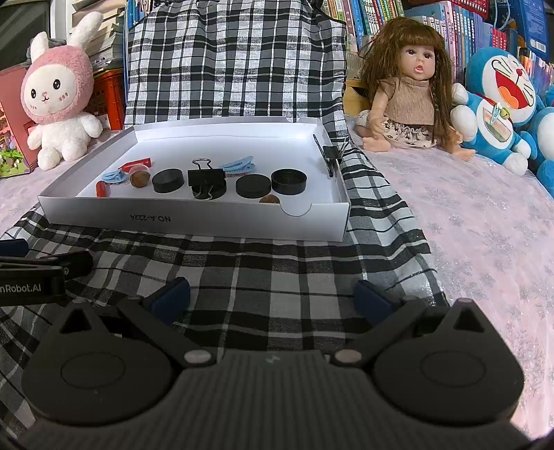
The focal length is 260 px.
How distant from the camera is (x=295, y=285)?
160 mm

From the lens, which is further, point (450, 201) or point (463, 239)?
point (450, 201)

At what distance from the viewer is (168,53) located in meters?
0.363

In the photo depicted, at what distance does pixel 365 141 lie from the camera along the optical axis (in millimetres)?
342

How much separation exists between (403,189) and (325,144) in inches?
4.03

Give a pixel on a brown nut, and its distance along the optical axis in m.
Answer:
[139,179], 0.250 m

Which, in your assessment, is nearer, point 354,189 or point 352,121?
point 354,189

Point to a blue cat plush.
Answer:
(501, 103)

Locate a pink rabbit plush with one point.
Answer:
(57,100)

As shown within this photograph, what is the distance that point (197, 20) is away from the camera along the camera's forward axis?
0.341 meters

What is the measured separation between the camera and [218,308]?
0.470ft

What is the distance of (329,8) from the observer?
1.244 ft

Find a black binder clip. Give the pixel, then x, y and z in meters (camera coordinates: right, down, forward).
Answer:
[206, 176], at (-0.062, -0.041, 0.229)

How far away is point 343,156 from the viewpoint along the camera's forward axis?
311mm

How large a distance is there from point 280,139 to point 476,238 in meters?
0.283

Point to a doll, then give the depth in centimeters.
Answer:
(410, 89), 33.7 centimeters

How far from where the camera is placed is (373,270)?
6.63 inches

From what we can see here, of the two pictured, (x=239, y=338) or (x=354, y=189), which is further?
(x=354, y=189)

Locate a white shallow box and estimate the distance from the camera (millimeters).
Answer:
(194,222), 187 millimeters

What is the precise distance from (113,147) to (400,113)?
45.3 cm

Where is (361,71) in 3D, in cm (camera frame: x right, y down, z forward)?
(16.8, -28.5, 41.5)

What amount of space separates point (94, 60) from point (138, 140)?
23.0 cm

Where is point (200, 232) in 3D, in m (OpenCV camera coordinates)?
(-0.056, 0.009, 0.192)
